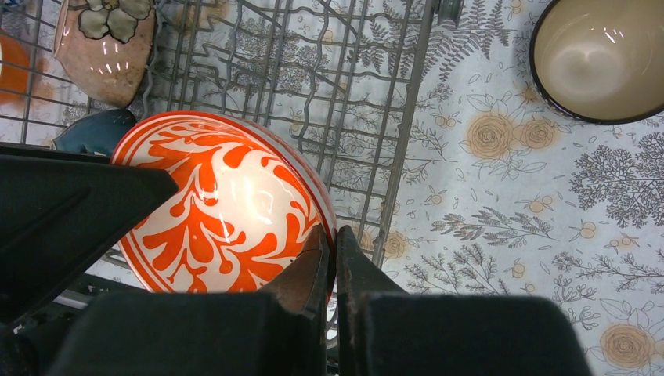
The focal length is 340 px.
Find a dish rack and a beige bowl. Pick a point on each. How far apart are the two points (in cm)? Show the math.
Dish rack: at (308, 66), depth ≈ 36.4 cm
Beige bowl: at (104, 31), depth ≈ 31.2 cm
Offset in the image plane ≈ 18.7 cm
Depth offset = 36.4 - 31.2 = 5.2 cm
Total distance = √(offset in the image plane² + depth offset²) = √(18.7² + 5.2²) = 19.4 cm
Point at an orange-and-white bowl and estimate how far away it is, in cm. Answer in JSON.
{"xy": [220, 239], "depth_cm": 18.9}
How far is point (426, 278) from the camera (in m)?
0.340
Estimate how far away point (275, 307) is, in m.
0.034
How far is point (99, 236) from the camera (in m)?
0.143
